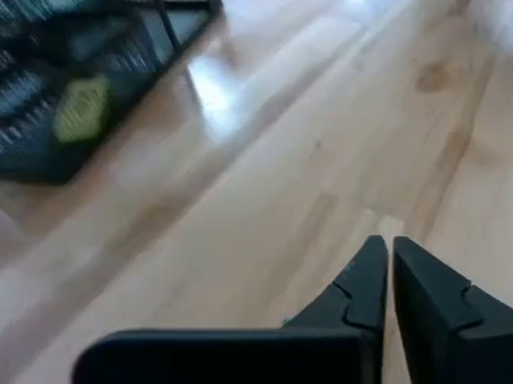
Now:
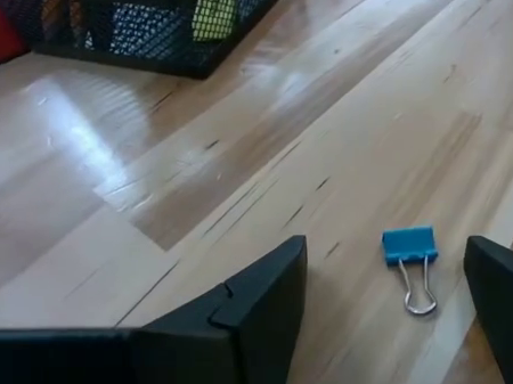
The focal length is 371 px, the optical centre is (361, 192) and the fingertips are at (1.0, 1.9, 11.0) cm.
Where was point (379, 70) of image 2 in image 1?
[245, 157]
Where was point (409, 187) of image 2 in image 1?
[266, 281]
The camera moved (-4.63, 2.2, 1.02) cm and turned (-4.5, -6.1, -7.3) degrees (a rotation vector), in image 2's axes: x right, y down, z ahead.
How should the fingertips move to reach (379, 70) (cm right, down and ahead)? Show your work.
Same point in image 1: (245, 157)
Lens distortion: small
Corrected for the turn = (245, 157) rotated by (4.5, 6.1, 7.3) degrees = (293, 117)
Disparity in x = 293 − 379 = -86 px
Pixels from centre = 293 − 361 = -68 px
Depth = (focal length × move right − pixels from centre × move ahead) ÷ disparity = (371 × (-4.63) − (-68) × 1.02) ÷ (-86) = (-1717.73 − (-69.36)) ÷ (-86) = -1648.37 ÷ (-86) = 19.2 cm
Right of the camera = (x − centre x) × depth ÷ focal length = (379 − 361) × 19.2 ÷ 371 = 0.9 cm
Down from the camera = (y − centre y) × depth ÷ focal length = (70 − 192) × 19.2 ÷ 371 = -6.3 cm
Offset = (right, down, depth) − fingertips = (0.9, -6.3, 19.2) − (1.0, 1.9, 11.0) = (-0.1, -8.2, 8.2) cm
Between the fingers? no
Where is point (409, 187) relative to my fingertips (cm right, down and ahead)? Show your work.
Same point in image 1: (266, 281)
Lens distortion: small
Corrected for the turn = (266, 281) rotated by (4.5, 6.1, 7.3) degrees = (300, 239)
Disparity in x = 300 − 409 = -109 px
Pixels from centre = 300 − 361 = -61 px
Depth = (focal length × move right − pixels from centre × move ahead) ÷ disparity = (371 × (-4.63) − (-61) × 1.02) ÷ (-109) = (-1717.73 − (-62.22)) ÷ (-109) = -1655.51 ÷ (-109) = 15.2 cm
Right of the camera = (x − centre x) × depth ÷ focal length = (409 − 361) × 15.2 ÷ 371 = 2.0 cm
Down from the camera = (y − centre y) × depth ÷ focal length = (187 − 192) × 15.2 ÷ 371 = -0.2 cm
Offset = (right, down, depth) − fingertips = (2.0, -0.2, 15.2) − (1.0, 1.9, 11.0) = (1.0, -2.1, 4.2) cm
Between the fingers? no
